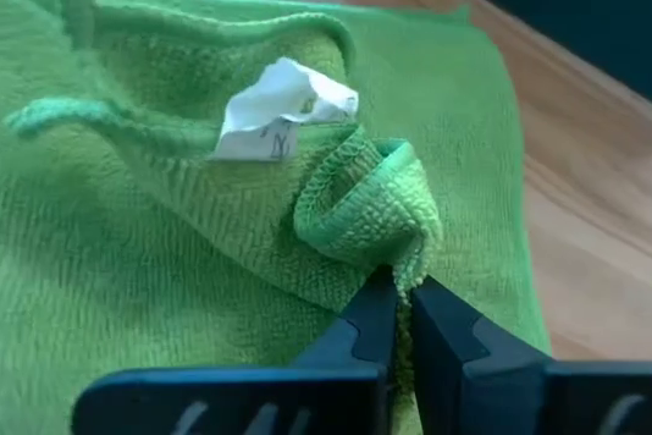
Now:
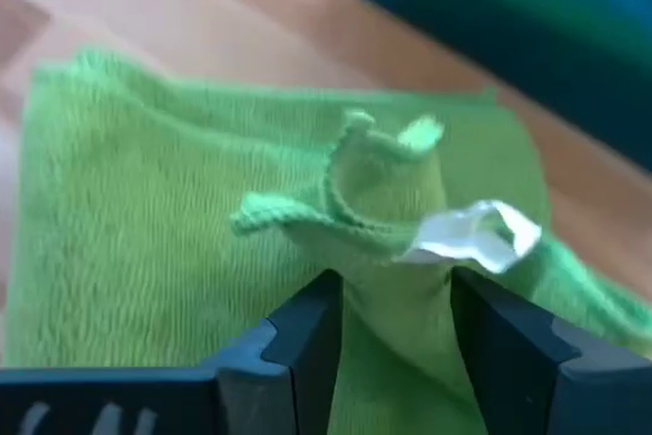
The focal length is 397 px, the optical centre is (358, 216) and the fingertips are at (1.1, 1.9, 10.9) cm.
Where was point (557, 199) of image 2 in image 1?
[544, 126]
